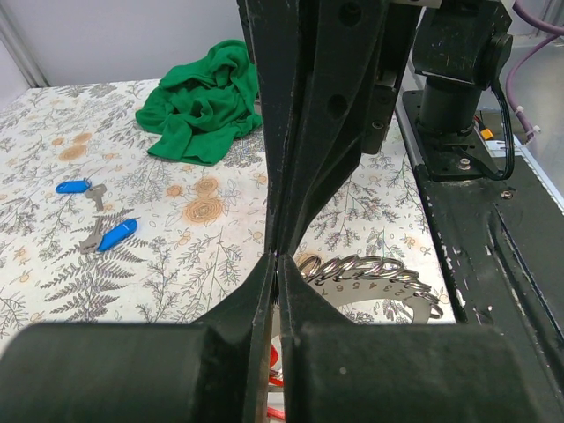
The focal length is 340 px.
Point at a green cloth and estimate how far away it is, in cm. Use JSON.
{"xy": [200, 106], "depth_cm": 47.6}
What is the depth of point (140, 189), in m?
0.42
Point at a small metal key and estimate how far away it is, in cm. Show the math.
Position in the image: (89, 246)
Opposite edges: (82, 253), (102, 227)
Size in pixels = √((102 − 82)² + (253 − 227)²) = 33 px
Real size ≈ 3.5 cm
Distance from the camera = focal length × real size ÷ size in pixels = 340 × 3.5 ÷ 33 = 36.1 cm
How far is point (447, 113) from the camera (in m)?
0.39
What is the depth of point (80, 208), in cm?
40.6
